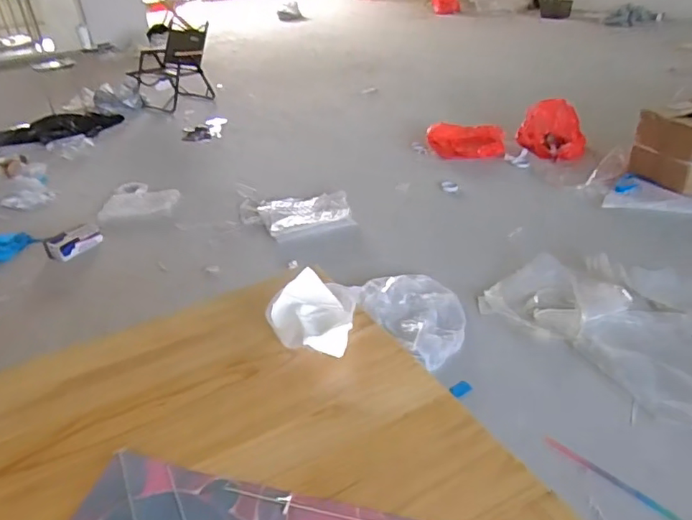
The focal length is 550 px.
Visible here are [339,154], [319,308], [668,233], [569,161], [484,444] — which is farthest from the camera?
[339,154]

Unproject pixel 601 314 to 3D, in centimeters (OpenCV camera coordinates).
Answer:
(73.8, 15.9, 159.4)

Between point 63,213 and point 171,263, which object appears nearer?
point 171,263

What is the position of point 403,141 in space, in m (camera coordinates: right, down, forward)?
(0.294, -0.608, 2.837)

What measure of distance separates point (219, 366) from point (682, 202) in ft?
5.942

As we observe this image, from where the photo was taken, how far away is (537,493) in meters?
0.679

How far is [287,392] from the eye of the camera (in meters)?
0.855

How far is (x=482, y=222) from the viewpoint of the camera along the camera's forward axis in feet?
7.269

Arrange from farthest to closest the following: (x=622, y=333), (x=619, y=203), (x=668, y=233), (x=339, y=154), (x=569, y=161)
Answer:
(x=339, y=154), (x=569, y=161), (x=619, y=203), (x=668, y=233), (x=622, y=333)

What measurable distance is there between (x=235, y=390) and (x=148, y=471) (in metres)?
0.173

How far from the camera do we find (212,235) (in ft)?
7.278

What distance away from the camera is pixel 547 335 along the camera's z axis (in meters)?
1.593

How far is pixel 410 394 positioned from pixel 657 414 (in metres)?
0.872

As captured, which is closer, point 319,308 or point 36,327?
point 319,308

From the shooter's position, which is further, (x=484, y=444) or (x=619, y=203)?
(x=619, y=203)

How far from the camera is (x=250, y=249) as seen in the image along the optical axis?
83.21 inches

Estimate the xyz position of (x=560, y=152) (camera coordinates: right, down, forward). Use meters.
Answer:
(0.964, -0.483, 2.479)

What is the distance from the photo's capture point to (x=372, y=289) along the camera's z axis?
1.789 metres

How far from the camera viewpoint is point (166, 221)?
2334mm

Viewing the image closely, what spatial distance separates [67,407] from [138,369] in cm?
11.6

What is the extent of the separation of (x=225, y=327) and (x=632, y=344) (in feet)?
3.804

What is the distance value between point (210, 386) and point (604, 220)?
1663mm

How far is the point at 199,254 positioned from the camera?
2137mm
